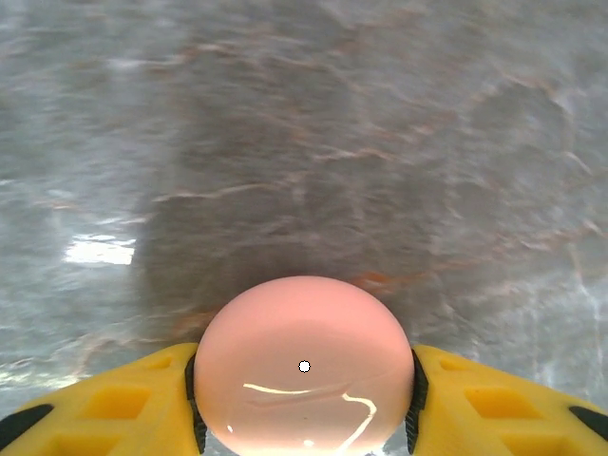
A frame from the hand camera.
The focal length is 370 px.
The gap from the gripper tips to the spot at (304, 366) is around 0.9 inches.
